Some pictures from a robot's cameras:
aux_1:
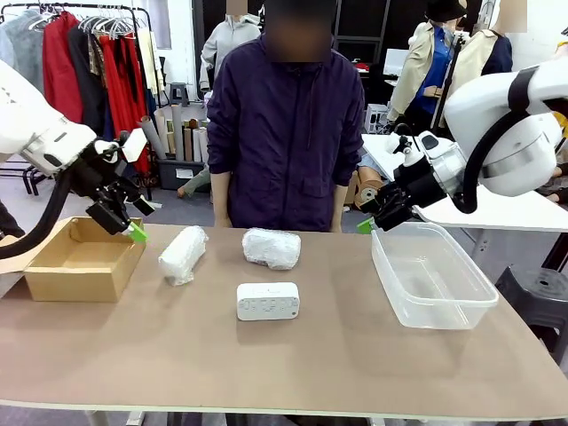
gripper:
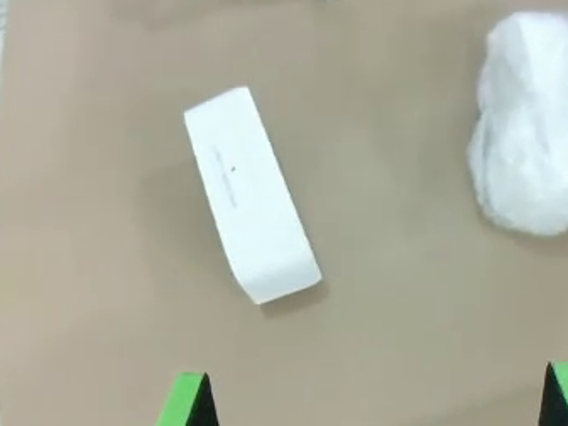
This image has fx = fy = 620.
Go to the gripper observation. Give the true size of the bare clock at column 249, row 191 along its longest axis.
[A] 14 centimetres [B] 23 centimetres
[A] 14 centimetres
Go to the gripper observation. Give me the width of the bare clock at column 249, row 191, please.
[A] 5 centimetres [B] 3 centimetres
[A] 5 centimetres
